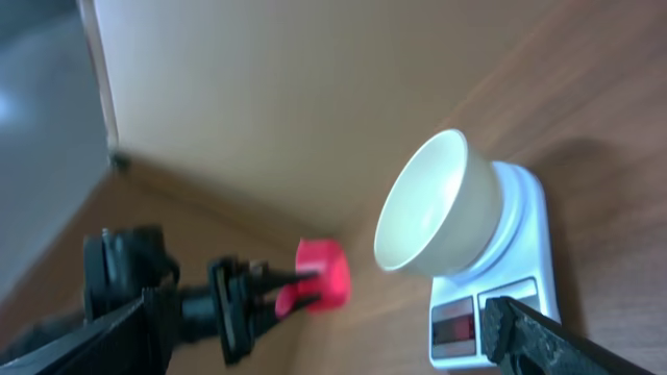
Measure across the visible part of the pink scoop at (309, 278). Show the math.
Real size: about 8.2 cm
Opposite edges: (304, 239), (315, 311)
Apparent size = sqrt((315 - 304)^2 + (311 - 239)^2) = 73 px
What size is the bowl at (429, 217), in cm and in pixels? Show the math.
Real size: about 13.1 cm
Opposite edges: (412, 272), (473, 149)
Apparent size = sqrt((473 - 412)^2 + (272 - 149)^2) = 137 px
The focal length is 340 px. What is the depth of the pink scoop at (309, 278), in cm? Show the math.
Depth = focal length * real size / apparent size = 340 * 8.2 / 73 = 38.2 cm
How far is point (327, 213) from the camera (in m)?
1.06
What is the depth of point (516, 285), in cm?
29.2
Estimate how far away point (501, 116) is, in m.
0.48
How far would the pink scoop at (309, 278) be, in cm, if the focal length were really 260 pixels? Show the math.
Depth = focal length * real size / apparent size = 260 * 8.2 / 73 = 29.2 cm
